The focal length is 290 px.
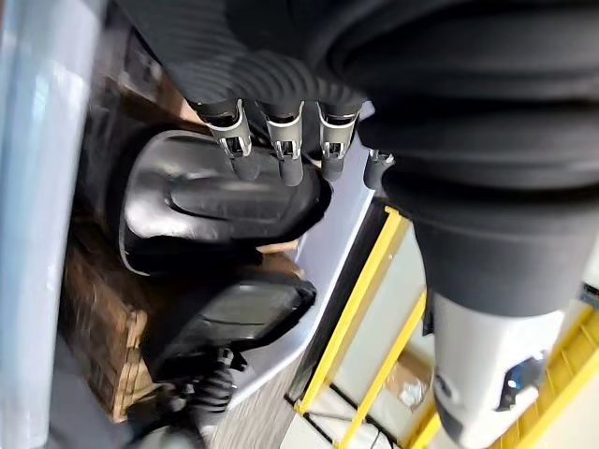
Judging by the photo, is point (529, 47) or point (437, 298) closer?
point (529, 47)

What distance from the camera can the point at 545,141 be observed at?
0.04 metres

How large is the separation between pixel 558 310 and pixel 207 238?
40.6 cm

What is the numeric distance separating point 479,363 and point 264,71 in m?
0.09

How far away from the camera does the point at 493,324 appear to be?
0.197ft

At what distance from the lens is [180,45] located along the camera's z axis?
0.244ft

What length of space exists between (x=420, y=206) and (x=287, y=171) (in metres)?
0.13

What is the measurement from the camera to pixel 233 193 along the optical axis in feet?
1.36

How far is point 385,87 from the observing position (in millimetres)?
57

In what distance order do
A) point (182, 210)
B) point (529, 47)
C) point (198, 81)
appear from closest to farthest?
point (529, 47) → point (198, 81) → point (182, 210)

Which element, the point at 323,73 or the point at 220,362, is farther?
the point at 220,362

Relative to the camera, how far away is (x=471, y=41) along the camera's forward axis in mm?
42

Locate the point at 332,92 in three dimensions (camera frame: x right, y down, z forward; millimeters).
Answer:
(8, -46, 91)

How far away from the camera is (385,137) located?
0.06 metres

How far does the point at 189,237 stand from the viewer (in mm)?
399

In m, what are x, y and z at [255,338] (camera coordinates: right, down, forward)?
(-0.080, 0.153, 0.465)

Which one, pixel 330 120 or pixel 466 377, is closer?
pixel 466 377

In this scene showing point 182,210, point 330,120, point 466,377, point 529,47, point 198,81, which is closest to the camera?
point 529,47

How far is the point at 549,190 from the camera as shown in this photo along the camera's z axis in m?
0.05

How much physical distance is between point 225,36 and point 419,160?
0.177 feet

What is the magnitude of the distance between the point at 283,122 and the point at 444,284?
0.11 metres

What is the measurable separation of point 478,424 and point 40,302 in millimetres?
201

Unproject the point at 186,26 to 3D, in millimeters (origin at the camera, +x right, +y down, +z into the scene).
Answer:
(-28, -50, 68)
